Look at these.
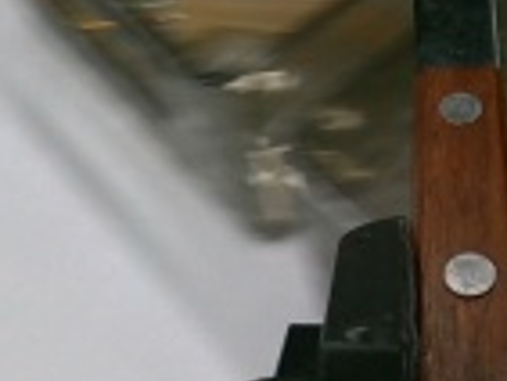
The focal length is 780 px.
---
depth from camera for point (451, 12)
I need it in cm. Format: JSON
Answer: {"result_cm": 11.3}
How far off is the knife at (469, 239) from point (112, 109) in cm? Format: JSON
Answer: {"result_cm": 21.2}
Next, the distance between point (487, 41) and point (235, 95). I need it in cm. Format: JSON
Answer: {"result_cm": 8.4}
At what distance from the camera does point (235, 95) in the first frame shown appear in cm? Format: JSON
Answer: {"result_cm": 18.4}
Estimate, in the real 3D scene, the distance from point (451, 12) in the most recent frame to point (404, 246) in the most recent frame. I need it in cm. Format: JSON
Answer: {"result_cm": 4.1}
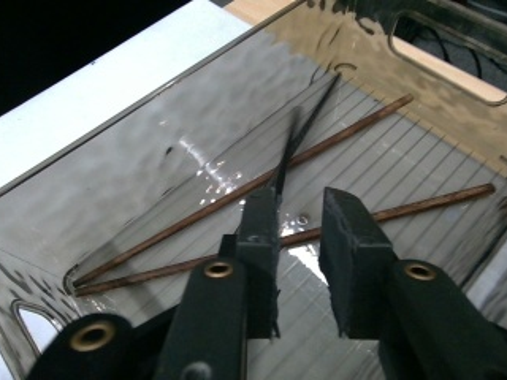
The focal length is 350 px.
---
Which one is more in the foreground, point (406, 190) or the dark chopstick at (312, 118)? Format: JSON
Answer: {"result": "point (406, 190)"}
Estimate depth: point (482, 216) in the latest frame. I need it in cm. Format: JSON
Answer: {"result_cm": 19.9}
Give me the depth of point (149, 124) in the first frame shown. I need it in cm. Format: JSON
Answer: {"result_cm": 26.3}
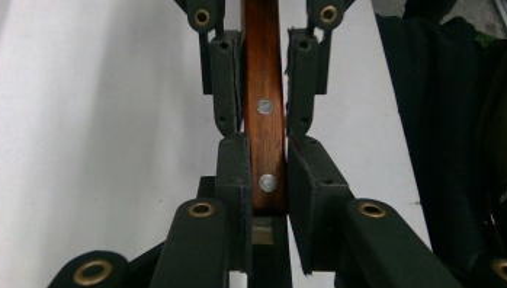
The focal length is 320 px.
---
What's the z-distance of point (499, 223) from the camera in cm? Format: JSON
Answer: {"result_cm": 20.9}
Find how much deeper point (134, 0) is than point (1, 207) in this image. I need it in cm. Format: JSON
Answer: {"result_cm": 4.8}
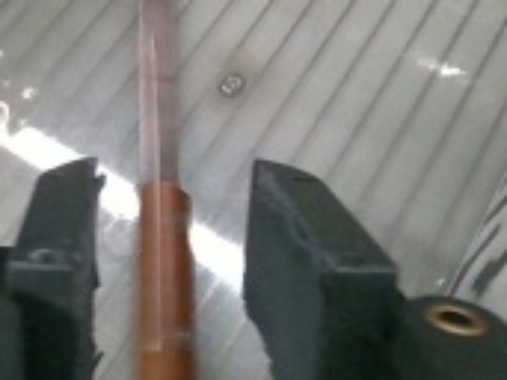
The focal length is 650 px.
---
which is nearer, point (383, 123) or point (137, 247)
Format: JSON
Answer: {"result": "point (137, 247)"}
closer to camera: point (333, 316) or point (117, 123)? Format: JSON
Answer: {"result": "point (333, 316)"}
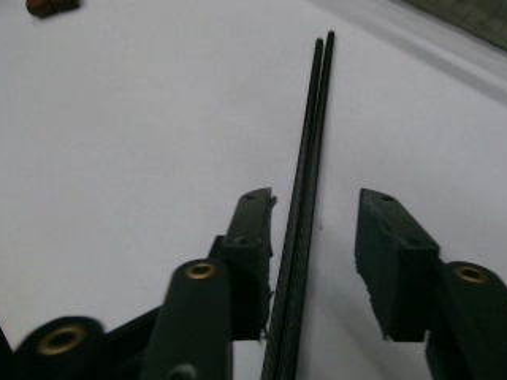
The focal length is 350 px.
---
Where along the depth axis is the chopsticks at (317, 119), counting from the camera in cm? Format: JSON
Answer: {"result_cm": 16.8}
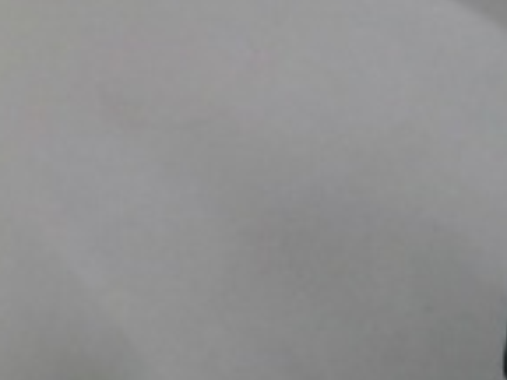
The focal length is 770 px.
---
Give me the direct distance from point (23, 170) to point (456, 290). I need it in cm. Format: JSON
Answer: {"result_cm": 9.3}
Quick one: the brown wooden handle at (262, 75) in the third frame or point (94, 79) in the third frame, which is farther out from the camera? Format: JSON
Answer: {"result": "point (94, 79) in the third frame"}
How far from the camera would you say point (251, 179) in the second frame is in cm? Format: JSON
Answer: {"result_cm": 22.6}
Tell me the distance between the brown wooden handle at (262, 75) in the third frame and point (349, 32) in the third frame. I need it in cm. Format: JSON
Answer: {"result_cm": 12.2}
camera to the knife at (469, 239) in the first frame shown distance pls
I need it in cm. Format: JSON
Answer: {"result_cm": 8.6}
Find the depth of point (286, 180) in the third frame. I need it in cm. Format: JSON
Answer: {"result_cm": 9.5}
